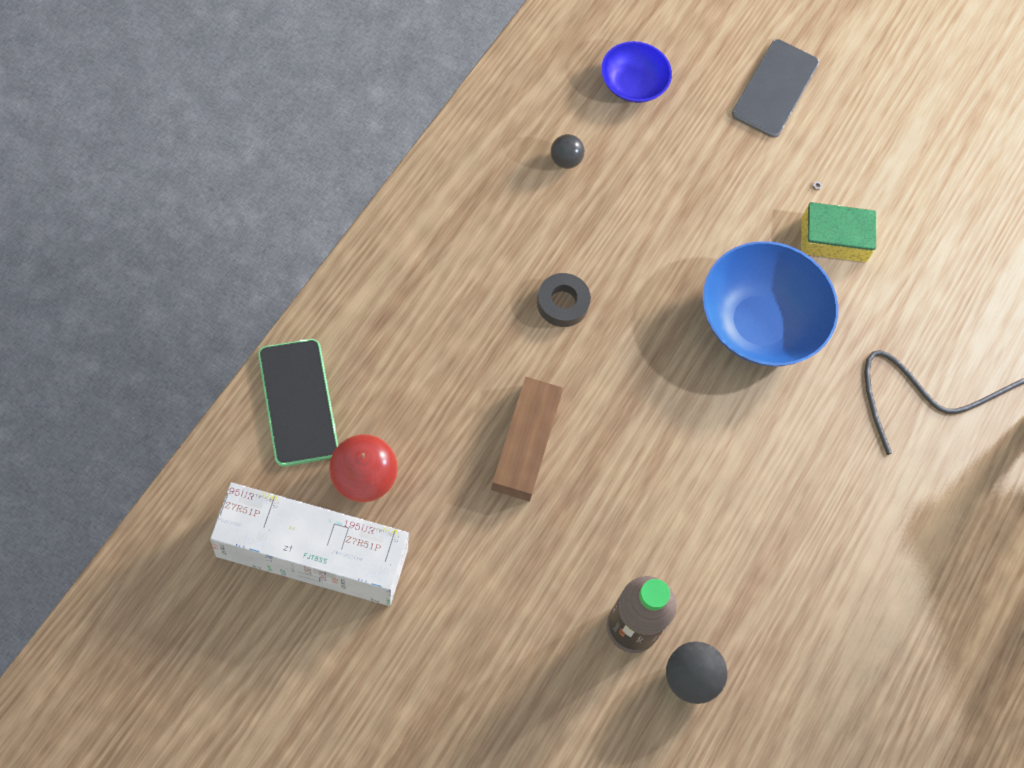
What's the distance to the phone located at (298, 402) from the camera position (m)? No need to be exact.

Roughly 1.7 m from the viewpoint.

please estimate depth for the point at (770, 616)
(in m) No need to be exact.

Looks like 1.7 m.

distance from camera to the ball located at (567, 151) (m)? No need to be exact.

The camera is 1.8 m from the ball located at (567, 151).

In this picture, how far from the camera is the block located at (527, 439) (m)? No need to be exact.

1.7 m or so.

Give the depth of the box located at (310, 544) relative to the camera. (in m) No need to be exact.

The depth is 1.6 m.

